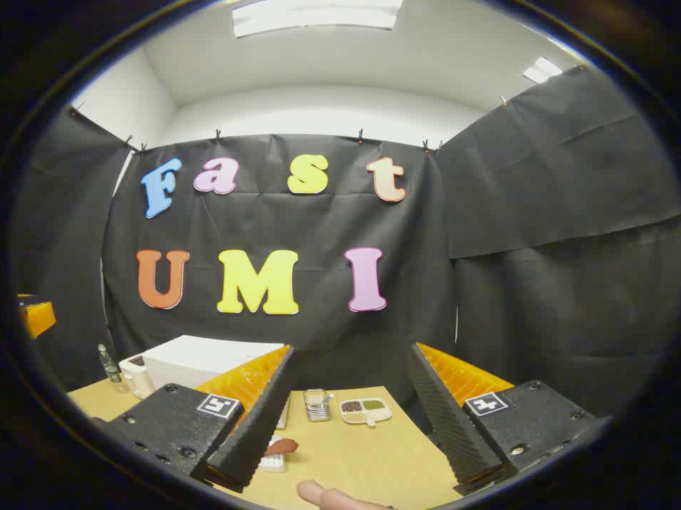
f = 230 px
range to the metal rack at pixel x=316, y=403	0.611 meters
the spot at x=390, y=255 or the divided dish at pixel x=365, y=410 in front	The divided dish at pixel x=365, y=410
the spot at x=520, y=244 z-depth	0.645 meters
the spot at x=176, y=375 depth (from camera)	0.444 meters
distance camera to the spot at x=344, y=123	1.220 meters
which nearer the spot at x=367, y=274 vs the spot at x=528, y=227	The spot at x=528, y=227
